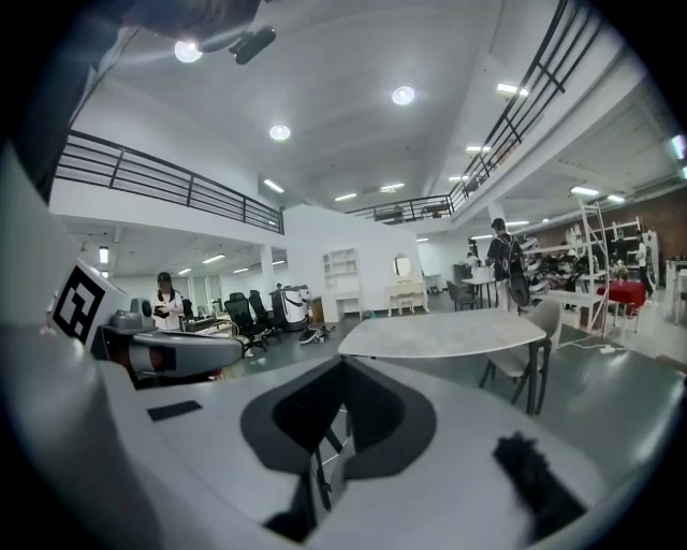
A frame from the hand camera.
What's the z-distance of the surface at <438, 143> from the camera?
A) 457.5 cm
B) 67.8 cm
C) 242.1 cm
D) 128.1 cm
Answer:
A
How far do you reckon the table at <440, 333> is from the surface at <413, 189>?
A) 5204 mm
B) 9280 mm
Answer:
B
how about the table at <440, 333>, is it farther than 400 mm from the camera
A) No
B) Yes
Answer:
B
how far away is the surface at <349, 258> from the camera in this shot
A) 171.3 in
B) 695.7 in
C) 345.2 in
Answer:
A
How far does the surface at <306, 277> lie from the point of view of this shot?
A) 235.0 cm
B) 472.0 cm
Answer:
B
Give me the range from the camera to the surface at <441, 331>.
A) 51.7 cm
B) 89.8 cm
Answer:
B
